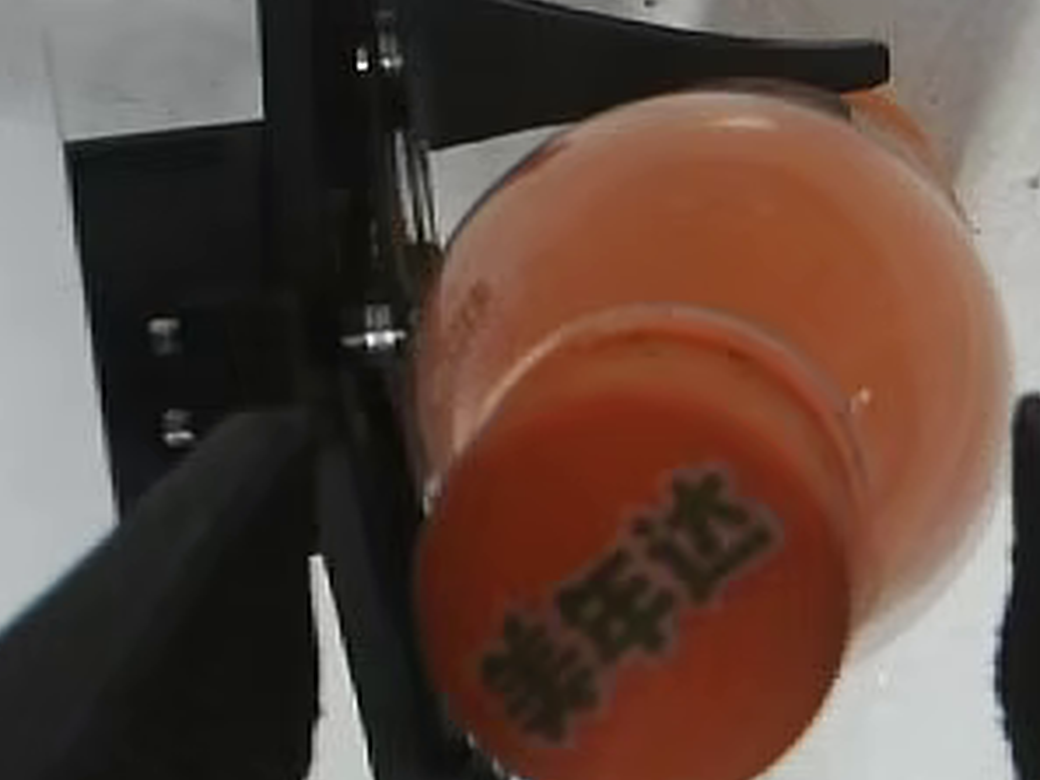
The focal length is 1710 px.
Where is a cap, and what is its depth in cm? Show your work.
Position in the image: (639, 540)
Edge pixels: (422, 552), (849, 565)
Span in the image = √((849 − 422)² + (565 − 552)²) = 427 px
Physical span ≈ 2.8 cm
Distance from the camera = focal length × physical span ÷ span in the image = 1710 × 2.8 ÷ 427 = 11.2 cm
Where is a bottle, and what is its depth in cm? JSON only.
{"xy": [716, 348], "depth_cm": 12.3}
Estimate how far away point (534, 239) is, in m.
0.159
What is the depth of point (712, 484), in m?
0.110
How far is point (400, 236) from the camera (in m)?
0.245
